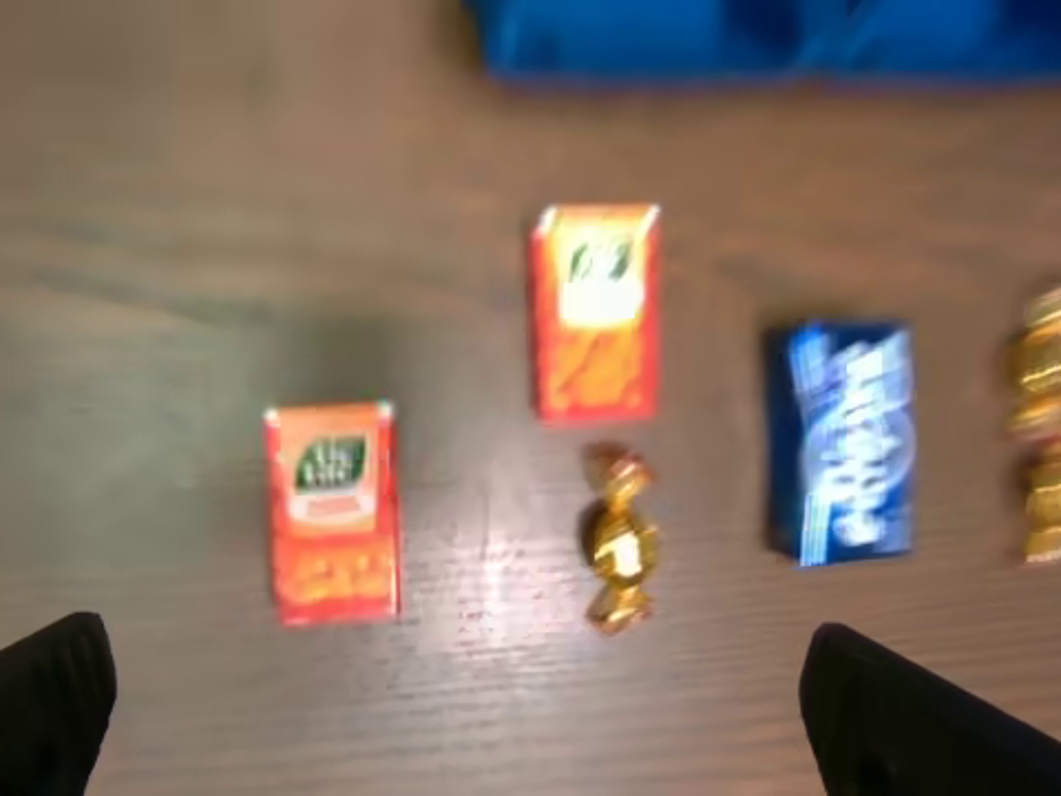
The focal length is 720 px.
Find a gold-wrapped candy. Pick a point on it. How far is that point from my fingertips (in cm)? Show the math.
Where the fingertips would meet: pixel (443, 665), depth ~ 9.6 cm
Gold-wrapped candy: pixel (622, 545), depth ~ 23.2 cm
Ahead = object depth - fingertip depth = 23.2 - 9.6 = 13.6 cm
Right of the fingertips ~ 5.8 cm
Down from the fingertips ~ 1.1 cm
Total distance = sqrt(ahead**2 + right**2 + down**2) = sqrt(13.6**2 + 5.8**2 + 1.1**2) = 14.8 cm
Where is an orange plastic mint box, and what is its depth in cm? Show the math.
Location: (328, 441)
Edges: (328, 407), (339, 619)
Size in pixels = sqrt((339 - 328)**2 + (619 - 407)**2) = 212 px
Actual size ~ 6.4 cm
Distance = focal length * actual size / size in pixels = 720 * 6.4 / 212 = 21.7 cm
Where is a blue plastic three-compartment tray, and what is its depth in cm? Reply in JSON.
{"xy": [573, 40], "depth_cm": 21.1}
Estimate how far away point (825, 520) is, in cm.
22.7
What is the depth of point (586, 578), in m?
0.238
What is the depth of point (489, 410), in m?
0.232
